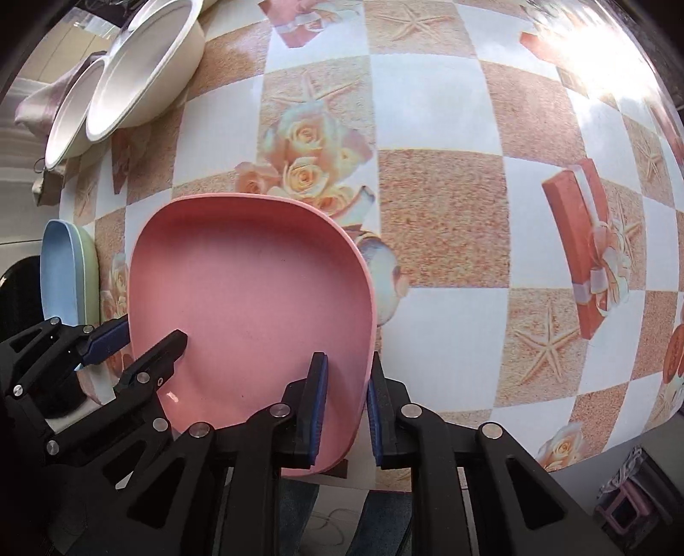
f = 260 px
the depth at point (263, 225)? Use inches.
4.8 inches or so.
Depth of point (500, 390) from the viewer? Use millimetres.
Depth: 135 millimetres.
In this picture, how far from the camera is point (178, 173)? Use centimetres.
Somewhere near 14.8 centimetres.
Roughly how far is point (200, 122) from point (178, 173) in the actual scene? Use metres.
Around 0.040 metres, point to point.
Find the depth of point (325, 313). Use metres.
The camera is 0.124 metres from point (325, 313).
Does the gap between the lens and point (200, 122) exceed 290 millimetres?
no
